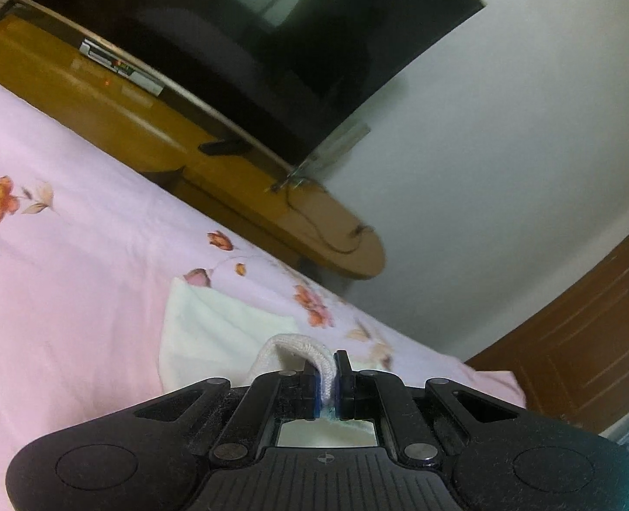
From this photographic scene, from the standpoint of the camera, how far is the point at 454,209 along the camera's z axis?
129.3 cm

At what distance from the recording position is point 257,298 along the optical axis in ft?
1.18

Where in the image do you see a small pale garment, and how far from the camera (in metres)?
(213, 327), 0.283 metres

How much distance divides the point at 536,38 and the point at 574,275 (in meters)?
1.46

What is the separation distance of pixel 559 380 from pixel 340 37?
1.97 metres

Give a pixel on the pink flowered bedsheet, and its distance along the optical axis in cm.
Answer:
[66, 262], 20.1 cm

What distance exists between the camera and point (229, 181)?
688 millimetres

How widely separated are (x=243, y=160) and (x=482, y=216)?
3.506 ft

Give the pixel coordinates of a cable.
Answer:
(357, 231)

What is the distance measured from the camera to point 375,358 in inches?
18.53

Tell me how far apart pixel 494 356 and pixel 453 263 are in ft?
2.72

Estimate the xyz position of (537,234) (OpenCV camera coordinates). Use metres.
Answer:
(1.165, -0.134, 1.415)

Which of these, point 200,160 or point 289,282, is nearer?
point 289,282

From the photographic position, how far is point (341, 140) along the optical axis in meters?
0.95

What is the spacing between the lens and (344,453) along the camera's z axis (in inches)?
2.31

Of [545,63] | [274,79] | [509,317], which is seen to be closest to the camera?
[274,79]

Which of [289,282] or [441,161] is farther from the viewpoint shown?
[441,161]

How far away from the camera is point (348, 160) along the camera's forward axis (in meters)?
1.12

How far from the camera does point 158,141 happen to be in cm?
58.1

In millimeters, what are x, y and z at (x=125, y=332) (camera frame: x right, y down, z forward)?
(-143, 55, 211)

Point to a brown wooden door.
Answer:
(595, 340)
